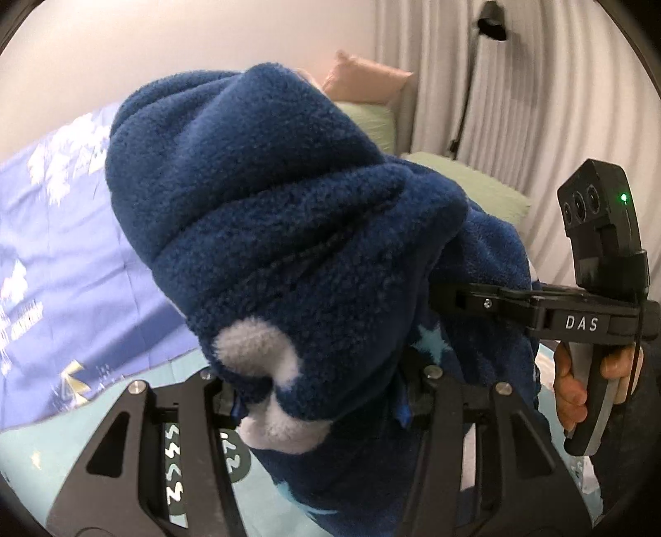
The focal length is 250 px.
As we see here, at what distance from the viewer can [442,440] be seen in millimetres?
49

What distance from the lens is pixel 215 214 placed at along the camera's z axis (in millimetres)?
61

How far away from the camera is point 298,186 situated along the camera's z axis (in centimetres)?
6.4

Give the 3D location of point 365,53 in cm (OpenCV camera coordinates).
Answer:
(24.0, -107.4, 97.3)

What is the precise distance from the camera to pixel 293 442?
2.90 inches

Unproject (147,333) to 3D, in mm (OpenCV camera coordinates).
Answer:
(-314, 131, 375)

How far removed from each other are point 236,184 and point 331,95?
106.0cm

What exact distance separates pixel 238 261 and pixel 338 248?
2.6 centimetres

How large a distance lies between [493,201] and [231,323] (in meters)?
0.919

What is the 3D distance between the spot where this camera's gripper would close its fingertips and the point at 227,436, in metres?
0.222

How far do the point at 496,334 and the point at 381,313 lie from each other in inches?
3.35

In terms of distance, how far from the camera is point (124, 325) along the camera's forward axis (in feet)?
1.171

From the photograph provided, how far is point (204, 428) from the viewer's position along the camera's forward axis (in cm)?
5.4

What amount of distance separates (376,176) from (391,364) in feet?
0.186

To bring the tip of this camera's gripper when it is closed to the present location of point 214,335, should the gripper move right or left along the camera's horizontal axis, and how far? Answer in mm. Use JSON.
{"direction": "left", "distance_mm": 28}

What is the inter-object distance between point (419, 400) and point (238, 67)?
3.570 ft

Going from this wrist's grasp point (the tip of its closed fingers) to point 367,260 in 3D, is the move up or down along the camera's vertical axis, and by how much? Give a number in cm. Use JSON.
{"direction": "up", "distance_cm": 3.5}

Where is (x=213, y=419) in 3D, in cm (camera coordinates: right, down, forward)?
(-3.2, 4.8, 6.2)

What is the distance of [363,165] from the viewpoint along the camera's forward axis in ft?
0.226

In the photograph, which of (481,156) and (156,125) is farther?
(481,156)

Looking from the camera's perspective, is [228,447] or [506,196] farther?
[506,196]

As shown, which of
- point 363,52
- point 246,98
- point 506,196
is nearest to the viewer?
point 246,98

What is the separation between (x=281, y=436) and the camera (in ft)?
0.237

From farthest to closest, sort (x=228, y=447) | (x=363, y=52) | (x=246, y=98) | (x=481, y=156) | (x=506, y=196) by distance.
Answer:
(x=363, y=52) > (x=481, y=156) > (x=506, y=196) > (x=228, y=447) > (x=246, y=98)

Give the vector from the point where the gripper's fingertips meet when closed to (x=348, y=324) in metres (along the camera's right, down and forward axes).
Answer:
(0.008, -0.018, -0.065)

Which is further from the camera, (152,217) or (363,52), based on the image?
(363,52)

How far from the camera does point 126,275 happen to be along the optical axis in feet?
1.351
